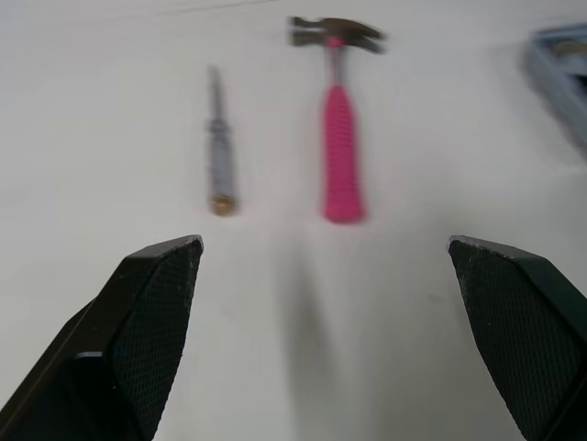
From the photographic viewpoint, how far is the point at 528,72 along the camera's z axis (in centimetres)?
25.9

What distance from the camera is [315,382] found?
0.163 m

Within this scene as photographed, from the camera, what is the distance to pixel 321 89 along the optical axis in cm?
25.8

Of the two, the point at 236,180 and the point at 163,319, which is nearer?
the point at 163,319

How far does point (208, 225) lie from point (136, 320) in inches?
5.76

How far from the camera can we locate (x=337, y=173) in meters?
0.208

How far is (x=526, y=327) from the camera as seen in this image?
0.224 ft

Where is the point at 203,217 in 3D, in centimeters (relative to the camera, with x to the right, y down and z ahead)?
(-5.3, -0.2, 20.9)

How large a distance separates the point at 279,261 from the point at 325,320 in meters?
0.040

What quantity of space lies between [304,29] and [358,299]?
0.695 feet

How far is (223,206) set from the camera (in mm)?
211

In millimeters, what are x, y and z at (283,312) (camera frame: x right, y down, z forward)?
(-5, 46, 180)

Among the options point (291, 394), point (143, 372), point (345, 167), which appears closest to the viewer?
point (143, 372)

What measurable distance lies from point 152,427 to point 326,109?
0.206 meters

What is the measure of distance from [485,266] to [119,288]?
79 mm

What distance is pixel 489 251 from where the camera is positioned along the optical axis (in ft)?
0.269

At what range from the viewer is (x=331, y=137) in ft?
0.727

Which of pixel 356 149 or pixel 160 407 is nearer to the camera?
pixel 160 407

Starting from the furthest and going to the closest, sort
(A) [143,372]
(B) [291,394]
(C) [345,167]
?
(C) [345,167], (B) [291,394], (A) [143,372]

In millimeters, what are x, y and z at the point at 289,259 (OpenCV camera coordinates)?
(-3, 21, 195)

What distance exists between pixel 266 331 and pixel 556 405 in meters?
0.131

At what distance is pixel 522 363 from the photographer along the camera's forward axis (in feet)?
0.226

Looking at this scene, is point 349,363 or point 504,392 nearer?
point 504,392
